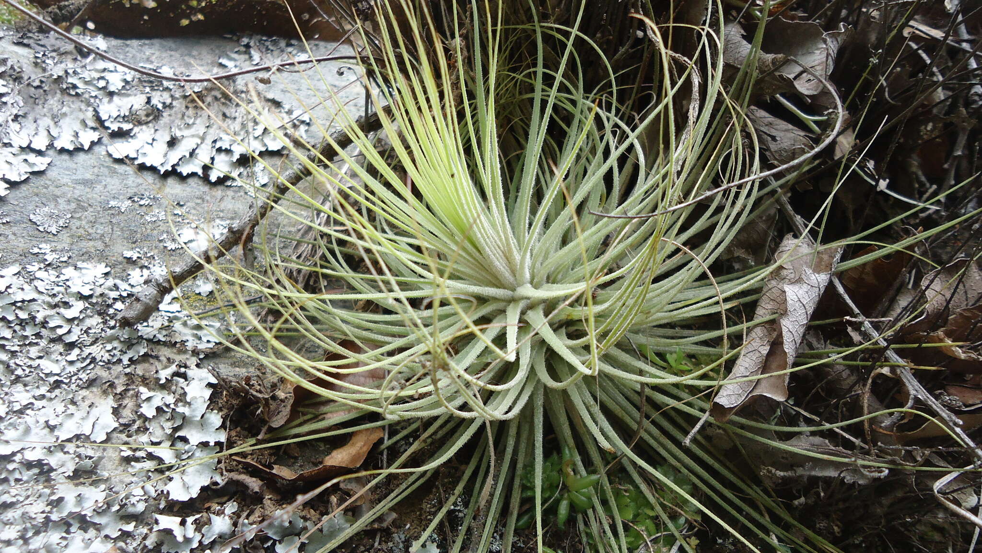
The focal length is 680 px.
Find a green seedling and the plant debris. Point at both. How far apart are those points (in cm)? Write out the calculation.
Green seedling: at (557, 490), depth: about 20.6 cm
Plant debris: at (782, 329), depth: about 19.6 cm
Offset across the image: about 8.0 cm
Depth offset = 20.6 - 19.6 = 1.0 cm
Straight-line distance = sqrt(offset across the image^2 + depth offset^2) = sqrt(8.0^2 + 1.0^2) = 8.1 cm
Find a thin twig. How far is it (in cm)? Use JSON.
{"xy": [235, 230], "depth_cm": 24.6}
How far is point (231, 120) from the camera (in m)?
0.293
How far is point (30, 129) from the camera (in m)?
0.259
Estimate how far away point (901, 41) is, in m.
0.241
